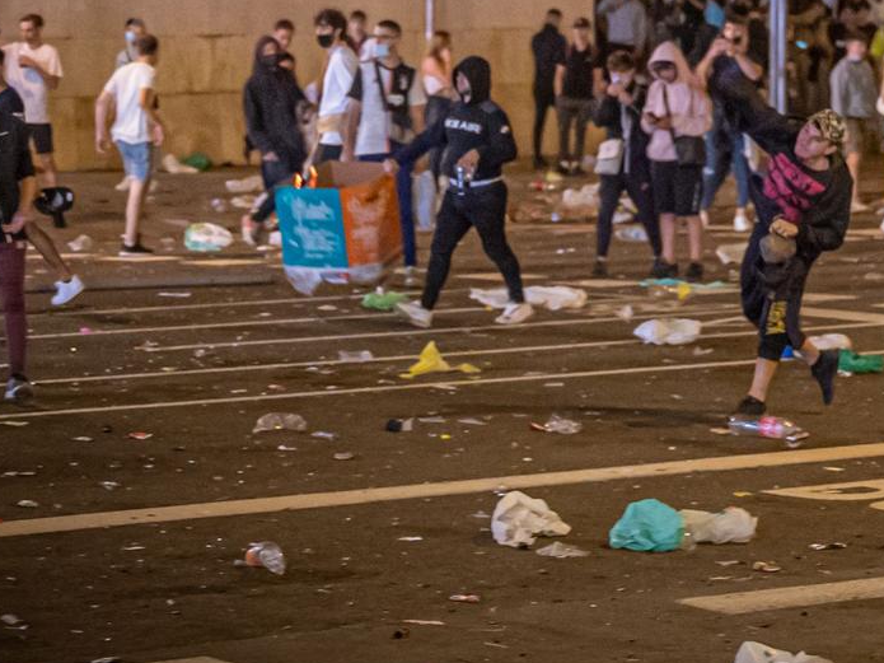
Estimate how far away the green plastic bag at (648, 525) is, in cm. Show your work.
Endpoints: (607, 535), (688, 535)
Actual span ≈ 30.9 cm
Apparent span = 688 − 607 = 81 px
Focal length ≈ 3380 px
Depth = focal length × actual span / apparent span = 3380 × 30.9 / 81 = 1289.4 cm
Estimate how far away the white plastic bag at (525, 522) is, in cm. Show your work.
Endpoints: (489, 529), (571, 529)
Actual span ≈ 31.4 cm
Apparent span = 571 − 489 = 82 px
Depth = focal length × actual span / apparent span = 3380 × 31.4 / 82 = 1294.3 cm
